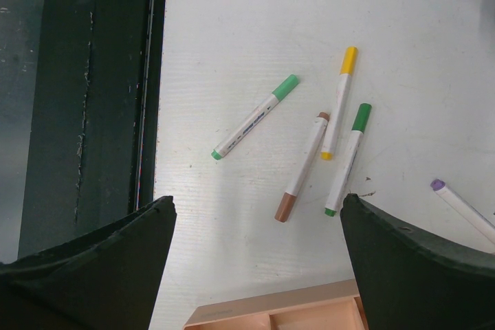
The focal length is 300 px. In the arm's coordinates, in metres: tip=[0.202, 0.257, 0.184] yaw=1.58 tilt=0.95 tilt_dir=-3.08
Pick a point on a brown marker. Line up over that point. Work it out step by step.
Brown marker: at (293, 188)
Spot straight below the gripper: (273, 195)
Offset right in the picture ≈ 0.021 m
Offset up in the picture ≈ 0.007 m
Picture right, in the arm's axes = (cos(yaw), sin(yaw)) = (cos(1.58), sin(1.58)) = (-0.009, 1.000)
Picture up, in the arm's axes = (-sin(yaw), cos(yaw)) = (-1.000, -0.009)
Move = offset right · picture right + offset up · picture up = 0.021 · (-0.009, 1.000) + 0.007 · (-1.000, -0.009) = (-0.007, 0.021) m
Target = tip + move = (0.202, 0.257) + (-0.007, 0.021) = (0.195, 0.278) m
Distance to move = √((-0.007)² + 0.021²) = 0.022 m
Lined up already (within 0.02 m)? 0.022 ≥ 0.02, so no
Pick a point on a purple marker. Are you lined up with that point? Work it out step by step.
Purple marker: at (451, 197)
Spot straight below the gripper: (273, 195)
Offset right in the picture ≈ 0.183 m
Offset up in the picture ≈ -0.004 m
Picture right, in the arm's axes = (cos(yaw), sin(yaw)) = (cos(1.58), sin(1.58)) = (-0.009, 1.000)
Picture up, in the arm's axes = (-sin(yaw), cos(yaw)) = (-1.000, -0.009)
Move = offset right · picture right + offset up · picture up = 0.183 · (-0.009, 1.000) + (-0.004) · (-1.000, -0.009) = (0.002, 0.183) m
Target = tip + move = (0.202, 0.257) + (0.002, 0.183) = (0.204, 0.440) m
Distance to move = √(0.002² + 0.183²) = 0.183 m
Lined up (within 0.02 m)? 0.183 ≥ 0.02, so no
